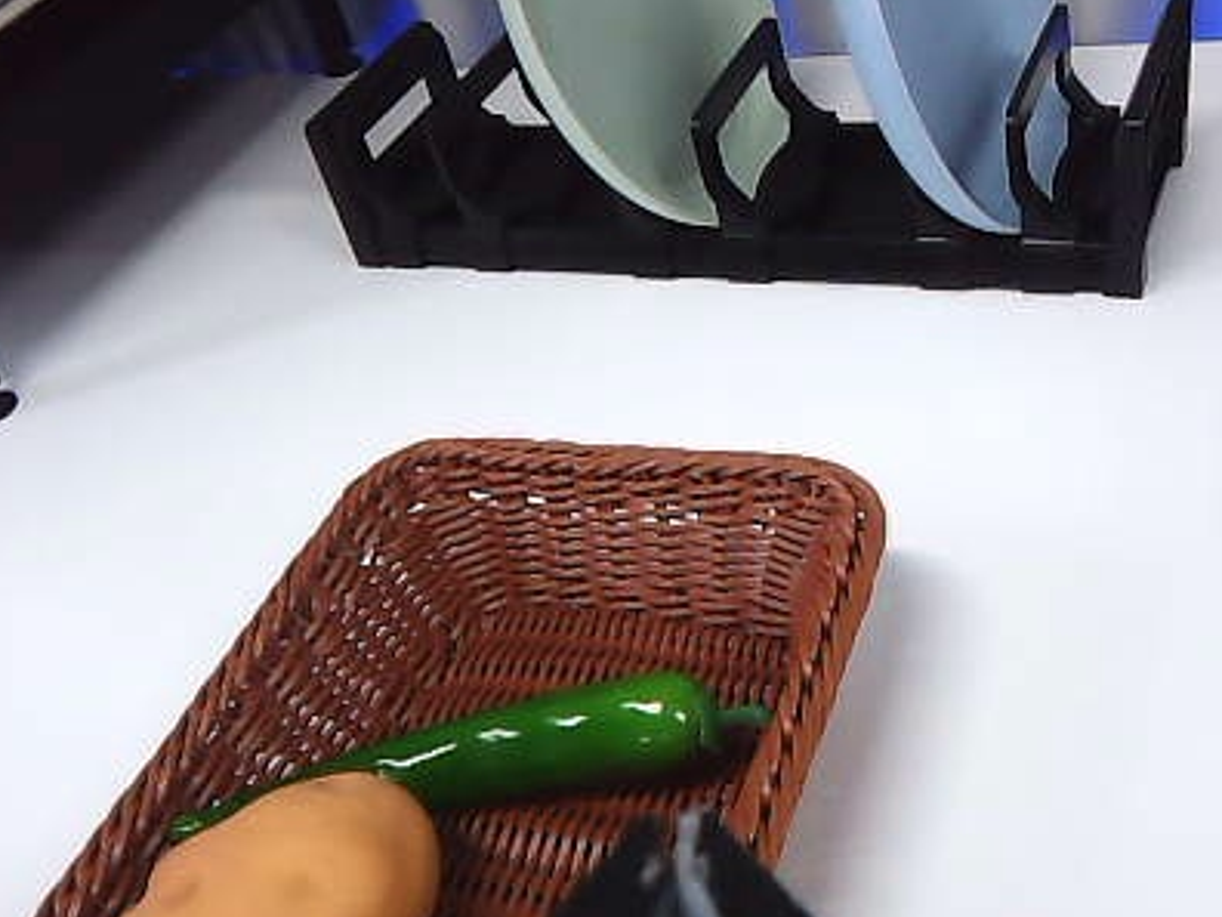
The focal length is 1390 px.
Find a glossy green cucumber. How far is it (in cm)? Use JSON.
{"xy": [495, 748], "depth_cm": 41.9}
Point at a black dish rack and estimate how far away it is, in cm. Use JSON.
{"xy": [825, 180], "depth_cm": 67.5}
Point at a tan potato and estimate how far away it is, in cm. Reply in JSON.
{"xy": [276, 915], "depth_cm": 35.7}
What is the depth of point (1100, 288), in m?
0.594
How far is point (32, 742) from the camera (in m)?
0.522
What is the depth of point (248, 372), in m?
0.682
